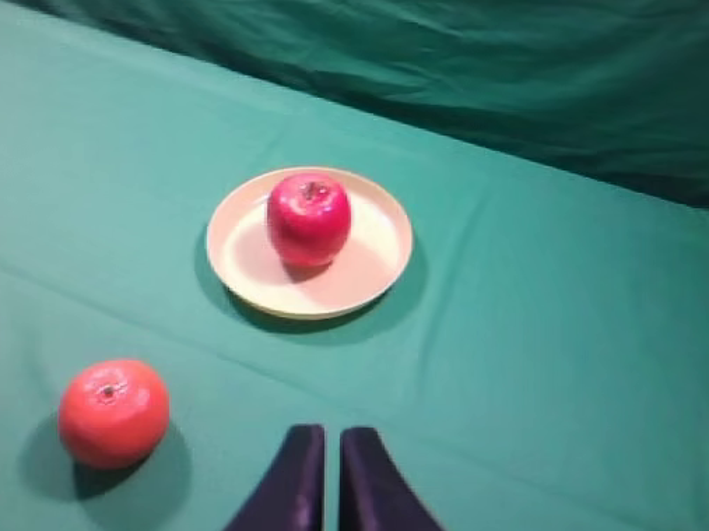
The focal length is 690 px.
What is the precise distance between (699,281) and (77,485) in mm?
550

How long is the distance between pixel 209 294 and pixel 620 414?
13.77 inches

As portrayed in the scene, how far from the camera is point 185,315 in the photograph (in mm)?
585

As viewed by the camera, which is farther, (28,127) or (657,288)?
(28,127)

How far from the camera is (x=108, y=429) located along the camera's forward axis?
455 millimetres

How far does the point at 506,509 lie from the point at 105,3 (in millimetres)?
781

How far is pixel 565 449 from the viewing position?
0.521m

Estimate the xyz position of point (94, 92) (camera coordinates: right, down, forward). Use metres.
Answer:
(-0.299, -0.198, 0.791)

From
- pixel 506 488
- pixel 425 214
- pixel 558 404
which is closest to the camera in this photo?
pixel 506 488

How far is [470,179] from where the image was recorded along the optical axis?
0.719 metres

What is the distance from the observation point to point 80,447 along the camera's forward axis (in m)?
0.458

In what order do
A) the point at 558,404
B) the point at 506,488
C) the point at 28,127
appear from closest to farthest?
1. the point at 506,488
2. the point at 558,404
3. the point at 28,127

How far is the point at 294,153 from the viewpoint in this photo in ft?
2.411

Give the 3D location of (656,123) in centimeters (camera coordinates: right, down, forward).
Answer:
(29.9, -14.0, 70.6)

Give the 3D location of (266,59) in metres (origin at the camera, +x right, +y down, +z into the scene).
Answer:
(-0.107, -0.251, 0.843)

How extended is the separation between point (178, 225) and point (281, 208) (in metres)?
0.131

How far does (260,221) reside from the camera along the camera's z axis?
660mm

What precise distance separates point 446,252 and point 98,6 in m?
0.589

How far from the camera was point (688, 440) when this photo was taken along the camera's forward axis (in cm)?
53.1

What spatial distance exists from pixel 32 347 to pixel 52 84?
14.92 inches

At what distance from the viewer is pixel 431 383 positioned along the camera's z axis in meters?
0.552

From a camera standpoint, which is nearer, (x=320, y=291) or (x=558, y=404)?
(x=558, y=404)

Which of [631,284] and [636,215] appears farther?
[636,215]
